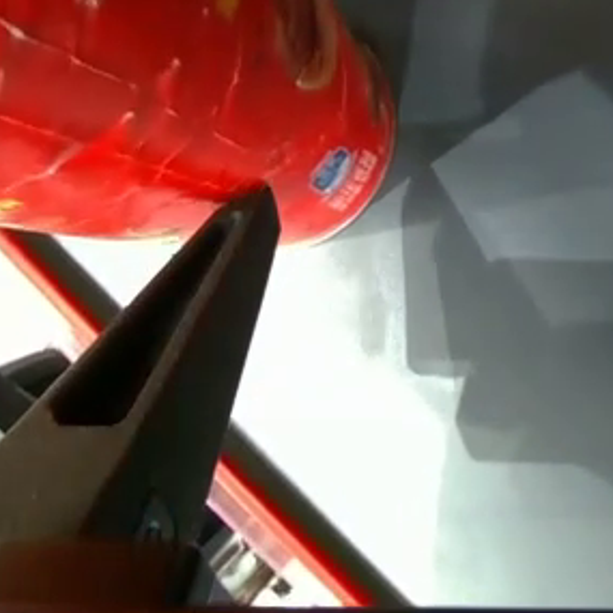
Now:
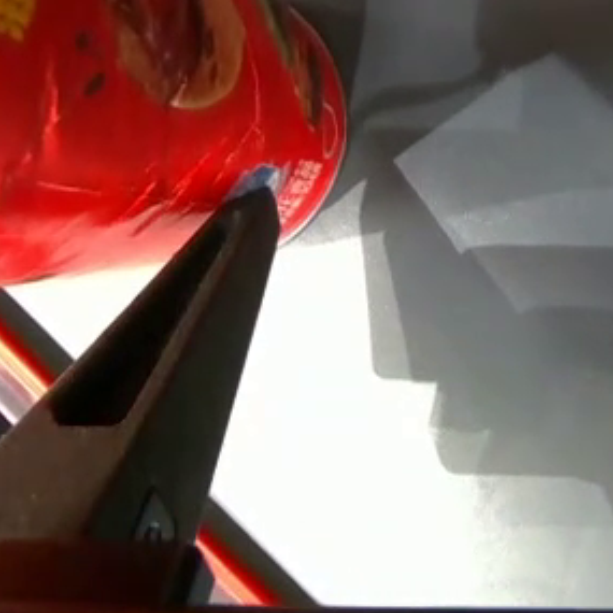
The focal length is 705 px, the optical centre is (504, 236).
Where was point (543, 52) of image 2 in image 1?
[567, 69]
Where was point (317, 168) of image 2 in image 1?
[373, 161]
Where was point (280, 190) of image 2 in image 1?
[348, 175]
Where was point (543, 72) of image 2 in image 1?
[566, 87]
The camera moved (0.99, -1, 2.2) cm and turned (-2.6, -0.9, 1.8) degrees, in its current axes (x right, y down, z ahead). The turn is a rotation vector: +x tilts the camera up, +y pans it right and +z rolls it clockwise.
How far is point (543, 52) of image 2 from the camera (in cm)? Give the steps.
In image 1: (567, 69)
Lens distortion: small
Corrected for the turn = (567, 69) rotated by (2.6, 0.9, -1.8) degrees = (573, 32)
Shift in x = 573 − 543 = 30 px
Pixels from centre = 573 − 504 = 69 px
Depth = (focal length × move right − pixels from centre × move ahead) ÷ shift = (705 × 0.99 − 69 × 2.2) ÷ 30 = (697.95 − 151.8) ÷ 30 = 546.15 ÷ 30 = 18.2 cm
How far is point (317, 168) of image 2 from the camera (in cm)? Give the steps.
In image 1: (373, 161)
Lens distortion: small
Corrected for the turn = (373, 161) rotated by (2.6, 0.9, -1.8) degrees = (381, 133)
Shift in x = 381 − 317 = 64 px
Pixels from centre = 381 − 504 = -123 px
Depth = (focal length × move right − pixels from centre × move ahead) ÷ shift = (705 × 0.99 − (-123) × 2.2) ÷ 64 = (697.95 − (-270.6)) ÷ 64 = 968.55 ÷ 64 = 15.1 cm
